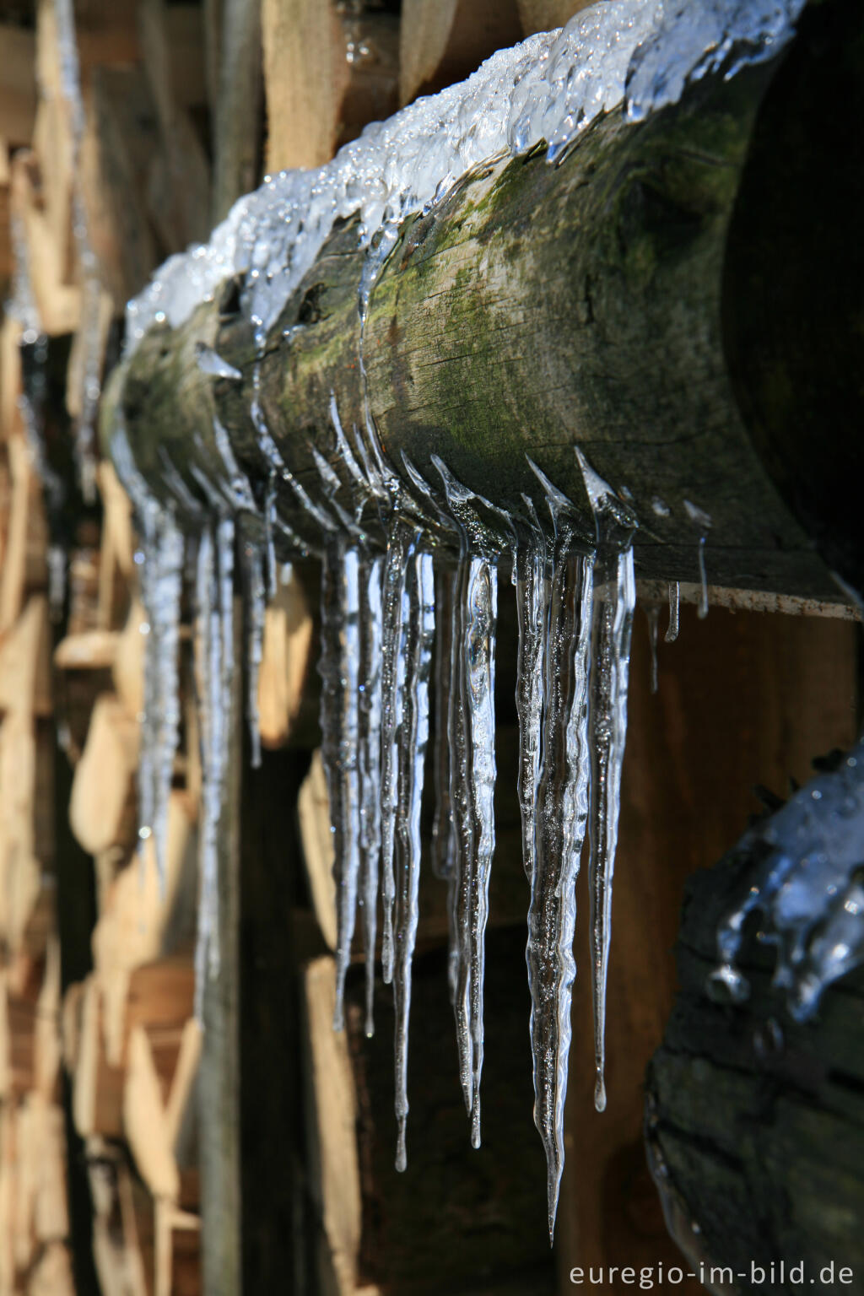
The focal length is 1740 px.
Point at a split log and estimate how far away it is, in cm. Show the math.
Pixel: (283, 661)
Endpoints: (273, 745), (293, 575)
Size in pixels = √((293 - 273)² + (745 - 575)²) = 171 px
Real size ≈ 10.3 cm
Depth = focal length × real size / size in pixels = 1740 × 10.3 / 171 = 104.8 cm
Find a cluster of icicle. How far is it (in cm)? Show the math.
Pixel: (391, 722)
Endpoints: (210, 353), (553, 1221)
Size in pixels = √((553 - 210)² + (1221 - 353)²) = 933 px
Real size ≈ 38.2 cm
Depth = focal length × real size / size in pixels = 1740 × 38.2 / 933 = 71.2 cm
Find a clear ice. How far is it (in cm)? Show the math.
Pixel: (607, 729)
Endpoints: (582, 454), (597, 1107)
Size in pixels = √((597 - 582)² + (1107 - 454)²) = 653 px
Real size ≈ 22.8 cm
Depth = focal length × real size / size in pixels = 1740 × 22.8 / 653 = 60.8 cm
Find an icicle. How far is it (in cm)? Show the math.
Pixel: (556, 815)
Endpoints: (537, 466), (549, 1237)
Size in pixels = √((549 - 537)² + (1237 - 466)²) = 771 px
Real size ≈ 28.5 cm
Depth = focal length × real size / size in pixels = 1740 × 28.5 / 771 = 64.3 cm
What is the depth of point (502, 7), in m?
0.746
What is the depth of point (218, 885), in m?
1.127
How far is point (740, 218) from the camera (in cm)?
47.8
